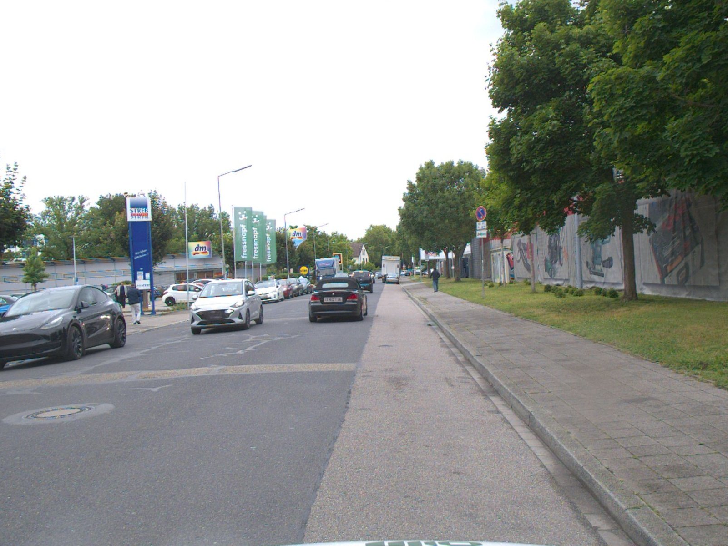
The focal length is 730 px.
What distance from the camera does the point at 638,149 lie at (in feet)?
38.0

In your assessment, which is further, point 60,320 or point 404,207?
point 404,207

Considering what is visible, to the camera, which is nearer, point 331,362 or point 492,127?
point 331,362

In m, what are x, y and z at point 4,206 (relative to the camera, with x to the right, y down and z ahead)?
(-12.58, -2.21, 26.06)

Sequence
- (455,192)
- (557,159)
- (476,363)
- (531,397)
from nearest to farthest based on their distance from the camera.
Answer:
1. (531,397)
2. (476,363)
3. (557,159)
4. (455,192)

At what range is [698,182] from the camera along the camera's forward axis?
11.3m

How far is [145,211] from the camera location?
39.9m

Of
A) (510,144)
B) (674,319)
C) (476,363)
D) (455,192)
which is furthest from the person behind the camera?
(455,192)

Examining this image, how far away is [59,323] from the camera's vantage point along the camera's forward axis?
15.5 meters

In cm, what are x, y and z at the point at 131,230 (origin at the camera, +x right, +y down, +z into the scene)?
(-1242, -218, 3961)

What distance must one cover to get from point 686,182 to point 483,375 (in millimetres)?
4351

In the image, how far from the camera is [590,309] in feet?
62.6

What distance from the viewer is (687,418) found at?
256 inches

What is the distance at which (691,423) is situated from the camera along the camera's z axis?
630cm

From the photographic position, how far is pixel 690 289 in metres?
21.3

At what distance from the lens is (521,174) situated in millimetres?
20904

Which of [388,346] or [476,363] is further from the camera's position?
[388,346]

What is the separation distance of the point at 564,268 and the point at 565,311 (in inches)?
717

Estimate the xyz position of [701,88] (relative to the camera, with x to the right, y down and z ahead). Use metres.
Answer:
(5.99, -3.12, 12.84)

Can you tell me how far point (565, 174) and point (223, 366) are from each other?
13.9m

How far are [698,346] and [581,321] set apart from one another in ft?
19.0

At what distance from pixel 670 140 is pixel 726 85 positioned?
1151mm

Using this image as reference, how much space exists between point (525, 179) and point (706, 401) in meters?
14.1
